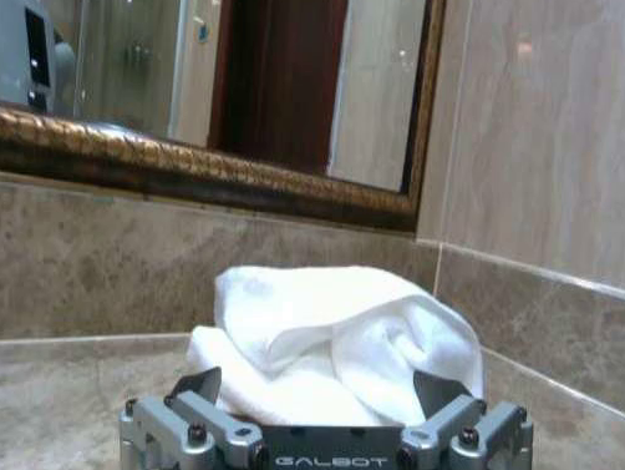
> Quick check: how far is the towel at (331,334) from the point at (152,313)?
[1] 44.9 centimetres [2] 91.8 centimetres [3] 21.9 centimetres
3
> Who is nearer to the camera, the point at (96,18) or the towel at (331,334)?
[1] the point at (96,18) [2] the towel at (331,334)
2
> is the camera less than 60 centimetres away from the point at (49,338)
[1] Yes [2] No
1
